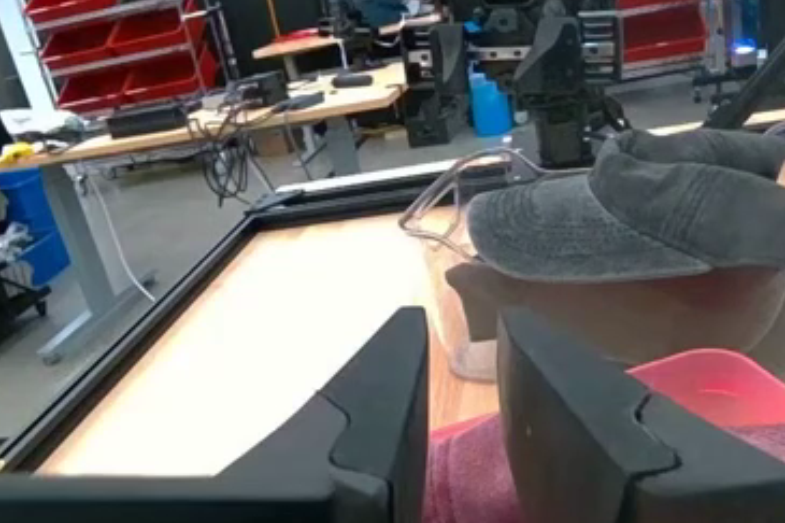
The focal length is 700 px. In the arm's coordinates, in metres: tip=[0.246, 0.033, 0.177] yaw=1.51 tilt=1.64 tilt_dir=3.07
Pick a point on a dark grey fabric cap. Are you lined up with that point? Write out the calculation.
Dark grey fabric cap: pixel (641, 218)
Where the gripper would land if it went straight down: below the image
Gap right in the image ≈ 0.105 m
Gap up in the image ≈ 0.256 m
Image right, in the arm's axes = (cos(yaw), sin(yaw)) = (cos(1.51), sin(1.51)) = (0.061, 0.998)
Image up, in the arm's axes = (-sin(yaw), cos(yaw)) = (-0.998, 0.061)
Move = gap right · image right + gap up · image up = 0.105 · (0.061, 0.998) + 0.256 · (-0.998, 0.061) = (-0.249, 0.120) m
Goal = tip + move = (0.246, 0.033) + (-0.249, 0.120) = (-0.003, 0.153) m
Length of the move = √((-0.249)² + 0.120²) = 0.276 m
Lined up (within 0.02 m)? 0.276 ≥ 0.02, so no
